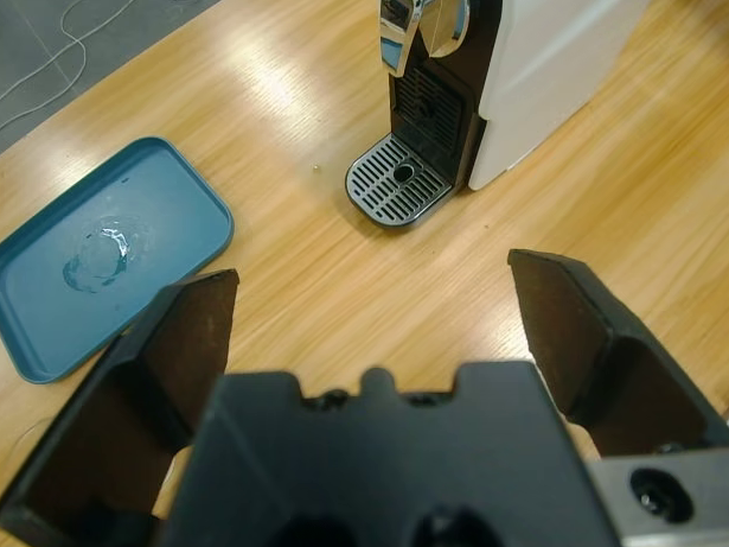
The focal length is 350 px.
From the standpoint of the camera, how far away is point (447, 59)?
225 mm

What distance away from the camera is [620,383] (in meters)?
0.073

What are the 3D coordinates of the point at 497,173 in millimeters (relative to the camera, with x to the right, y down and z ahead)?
(125, -93, 334)

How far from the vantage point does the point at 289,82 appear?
1.352ft

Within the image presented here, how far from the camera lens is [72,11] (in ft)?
5.609

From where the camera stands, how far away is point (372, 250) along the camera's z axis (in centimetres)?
33.4

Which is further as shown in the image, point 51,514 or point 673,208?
point 673,208

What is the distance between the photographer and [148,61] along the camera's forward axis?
0.444 m

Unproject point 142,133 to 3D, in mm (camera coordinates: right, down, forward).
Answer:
(-246, -155, 407)

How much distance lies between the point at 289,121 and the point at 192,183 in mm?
122

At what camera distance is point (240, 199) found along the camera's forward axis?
0.367 metres

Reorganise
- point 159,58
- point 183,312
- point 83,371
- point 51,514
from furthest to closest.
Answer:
point 159,58, point 83,371, point 183,312, point 51,514

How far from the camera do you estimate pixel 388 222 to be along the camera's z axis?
0.315 metres

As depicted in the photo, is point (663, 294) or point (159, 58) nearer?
point (663, 294)

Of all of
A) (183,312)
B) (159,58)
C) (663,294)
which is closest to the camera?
(183,312)

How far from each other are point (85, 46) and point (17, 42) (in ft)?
1.491

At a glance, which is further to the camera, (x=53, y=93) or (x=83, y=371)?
(x=53, y=93)

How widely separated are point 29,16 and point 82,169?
2.247m

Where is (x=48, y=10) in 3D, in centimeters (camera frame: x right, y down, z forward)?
(-155.4, -129.3, 174.5)

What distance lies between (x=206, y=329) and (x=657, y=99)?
476mm

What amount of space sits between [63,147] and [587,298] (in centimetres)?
53.5

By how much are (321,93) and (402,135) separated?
131mm

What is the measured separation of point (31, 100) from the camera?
1.534 metres
